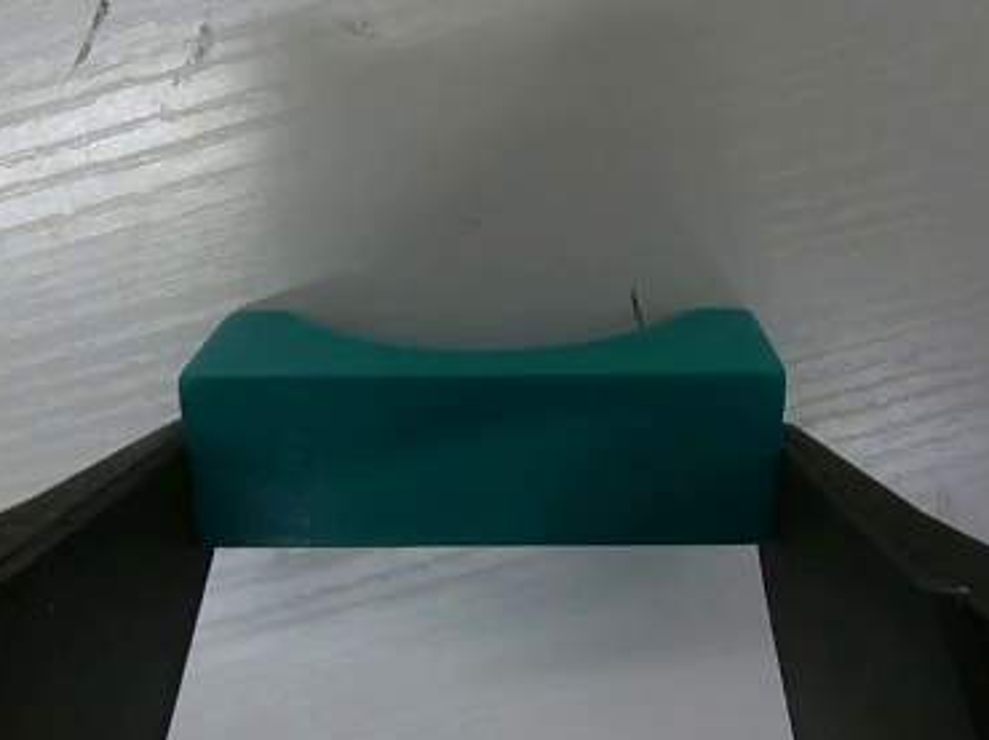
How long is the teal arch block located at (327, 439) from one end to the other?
7.5 cm
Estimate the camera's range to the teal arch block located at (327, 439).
13.2 cm
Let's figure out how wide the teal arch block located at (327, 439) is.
2.5 cm
